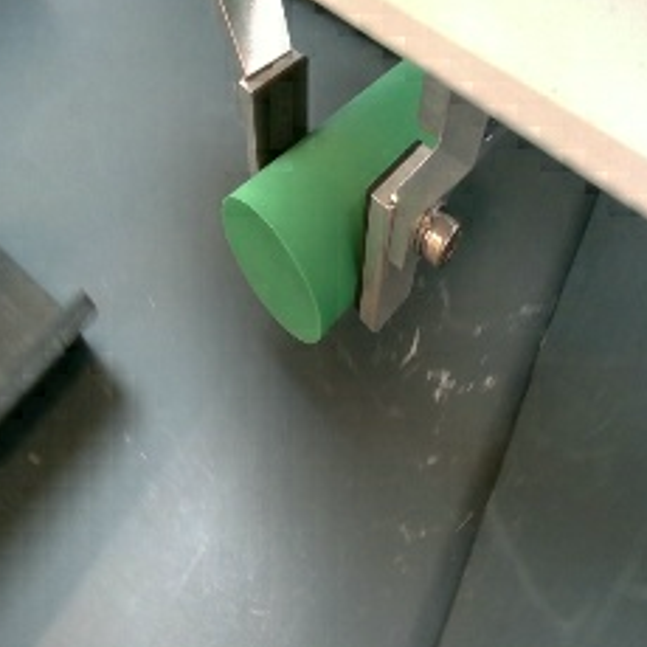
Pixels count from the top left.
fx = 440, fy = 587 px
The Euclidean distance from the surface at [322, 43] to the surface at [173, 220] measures 13 cm.
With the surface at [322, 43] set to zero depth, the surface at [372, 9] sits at -18 cm.
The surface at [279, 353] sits 17 cm from the camera.
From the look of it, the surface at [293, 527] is 14 cm from the camera.
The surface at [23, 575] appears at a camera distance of 13 cm.
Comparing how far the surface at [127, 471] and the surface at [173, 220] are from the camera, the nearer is the surface at [127, 471].
